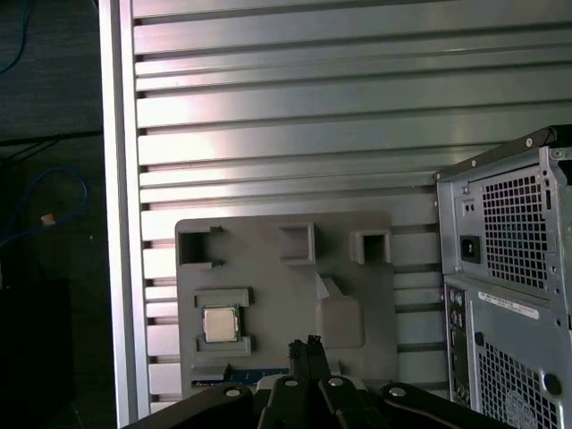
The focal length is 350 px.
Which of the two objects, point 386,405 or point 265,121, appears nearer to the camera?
point 386,405

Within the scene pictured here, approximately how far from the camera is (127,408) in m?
0.365

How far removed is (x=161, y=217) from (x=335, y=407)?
1.032ft

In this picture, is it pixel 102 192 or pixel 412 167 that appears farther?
pixel 102 192

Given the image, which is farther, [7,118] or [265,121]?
[7,118]

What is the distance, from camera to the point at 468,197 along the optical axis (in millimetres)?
317

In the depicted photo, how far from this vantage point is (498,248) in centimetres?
27.5

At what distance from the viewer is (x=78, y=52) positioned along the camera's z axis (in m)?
1.285

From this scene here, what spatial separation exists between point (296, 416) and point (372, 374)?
0.958 feet

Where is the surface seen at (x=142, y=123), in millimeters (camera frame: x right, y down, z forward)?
(-153, -101, 374)

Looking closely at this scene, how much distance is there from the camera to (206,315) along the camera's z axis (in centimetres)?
34.4

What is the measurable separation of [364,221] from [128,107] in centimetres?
27.6

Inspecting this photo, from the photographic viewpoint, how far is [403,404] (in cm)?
10.0

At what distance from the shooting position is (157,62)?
377mm

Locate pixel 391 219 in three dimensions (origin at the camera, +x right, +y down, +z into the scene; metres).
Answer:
(0.108, 0.000, 0.360)

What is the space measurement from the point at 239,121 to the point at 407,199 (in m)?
0.191

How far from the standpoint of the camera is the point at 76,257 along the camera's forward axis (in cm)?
125.6

